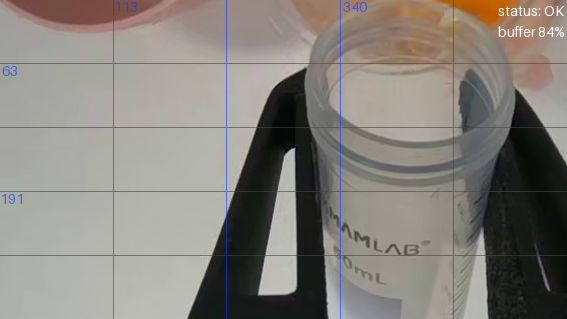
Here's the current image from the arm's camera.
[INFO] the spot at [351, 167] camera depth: 0.101 m
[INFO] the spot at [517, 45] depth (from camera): 0.255 m
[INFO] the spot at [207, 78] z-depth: 0.319 m
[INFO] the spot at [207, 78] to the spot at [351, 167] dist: 0.227 m
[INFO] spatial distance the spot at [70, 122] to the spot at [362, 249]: 0.273 m
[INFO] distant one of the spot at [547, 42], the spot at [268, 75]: the spot at [268, 75]
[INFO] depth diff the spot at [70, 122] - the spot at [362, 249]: 0.240 m
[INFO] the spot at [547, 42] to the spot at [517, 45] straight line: 0.011 m
